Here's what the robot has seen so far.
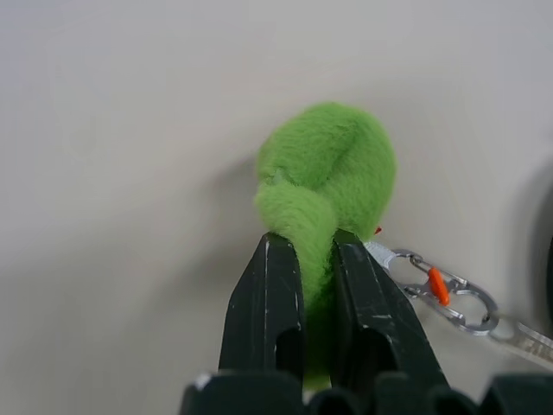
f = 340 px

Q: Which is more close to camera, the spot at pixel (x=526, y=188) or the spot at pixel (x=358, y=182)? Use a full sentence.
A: Between the spot at pixel (x=358, y=182) and the spot at pixel (x=526, y=188), the nearer to the camera turns out to be the spot at pixel (x=358, y=182).
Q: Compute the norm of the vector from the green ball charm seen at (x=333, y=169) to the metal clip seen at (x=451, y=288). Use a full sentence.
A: The distance separating the green ball charm seen at (x=333, y=169) and the metal clip seen at (x=451, y=288) is roughly 63 mm.
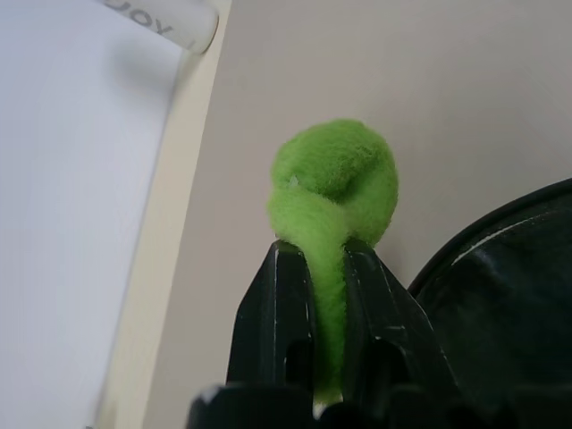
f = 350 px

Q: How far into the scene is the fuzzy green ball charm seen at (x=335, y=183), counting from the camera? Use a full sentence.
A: The z-distance from the camera to the fuzzy green ball charm seen at (x=335, y=183) is 94 mm.
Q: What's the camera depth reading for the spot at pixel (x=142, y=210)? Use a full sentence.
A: Relative to the camera, the spot at pixel (x=142, y=210) sits at a depth of 652 mm.
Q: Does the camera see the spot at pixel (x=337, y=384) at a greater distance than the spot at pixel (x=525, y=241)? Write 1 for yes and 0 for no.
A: 0
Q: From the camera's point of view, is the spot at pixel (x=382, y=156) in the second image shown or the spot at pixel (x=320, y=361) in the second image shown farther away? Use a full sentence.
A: Between the spot at pixel (x=320, y=361) in the second image shown and the spot at pixel (x=382, y=156) in the second image shown, the object deeper in the scene is the spot at pixel (x=382, y=156) in the second image shown.
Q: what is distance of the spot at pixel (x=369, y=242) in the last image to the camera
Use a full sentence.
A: The distance between the lens and the spot at pixel (x=369, y=242) in the last image is 96 mm.
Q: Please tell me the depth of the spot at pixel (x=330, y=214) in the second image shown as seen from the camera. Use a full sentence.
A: The spot at pixel (x=330, y=214) in the second image shown appears at a camera distance of 85 mm.
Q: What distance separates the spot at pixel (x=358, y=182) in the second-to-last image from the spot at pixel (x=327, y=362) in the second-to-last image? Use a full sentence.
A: The distance from the spot at pixel (x=358, y=182) in the second-to-last image to the spot at pixel (x=327, y=362) in the second-to-last image is 51 mm.
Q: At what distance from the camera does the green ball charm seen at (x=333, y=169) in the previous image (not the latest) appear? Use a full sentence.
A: The green ball charm seen at (x=333, y=169) in the previous image (not the latest) lies at roughly 103 mm from the camera.
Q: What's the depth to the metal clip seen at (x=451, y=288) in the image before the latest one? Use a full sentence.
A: The distance from the camera to the metal clip seen at (x=451, y=288) in the image before the latest one is 120 mm.
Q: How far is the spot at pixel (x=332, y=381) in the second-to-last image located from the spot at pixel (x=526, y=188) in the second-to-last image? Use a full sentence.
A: The spot at pixel (x=332, y=381) in the second-to-last image and the spot at pixel (x=526, y=188) in the second-to-last image are 117 mm apart.
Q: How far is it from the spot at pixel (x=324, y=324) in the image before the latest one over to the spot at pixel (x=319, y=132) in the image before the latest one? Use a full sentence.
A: The spot at pixel (x=319, y=132) in the image before the latest one lies at a distance from the spot at pixel (x=324, y=324) in the image before the latest one of about 54 mm.
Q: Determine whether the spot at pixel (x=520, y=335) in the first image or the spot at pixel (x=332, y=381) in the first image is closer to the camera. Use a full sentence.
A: From the camera's viewpoint, the closer of the spot at pixel (x=520, y=335) in the first image and the spot at pixel (x=332, y=381) in the first image is the spot at pixel (x=332, y=381) in the first image.
